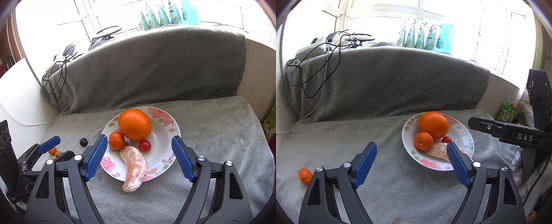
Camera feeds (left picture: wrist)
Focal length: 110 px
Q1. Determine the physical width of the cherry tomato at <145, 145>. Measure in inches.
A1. ~1.0 inches

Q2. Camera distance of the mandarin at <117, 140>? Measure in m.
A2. ~0.205 meters

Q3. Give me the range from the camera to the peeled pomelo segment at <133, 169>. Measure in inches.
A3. ~5.8 inches

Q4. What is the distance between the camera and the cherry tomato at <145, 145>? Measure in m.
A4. ~0.199 meters

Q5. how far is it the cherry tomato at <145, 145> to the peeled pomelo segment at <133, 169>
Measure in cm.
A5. ~6.0 centimeters

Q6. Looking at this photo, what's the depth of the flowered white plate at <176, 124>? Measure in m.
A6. ~0.202 meters

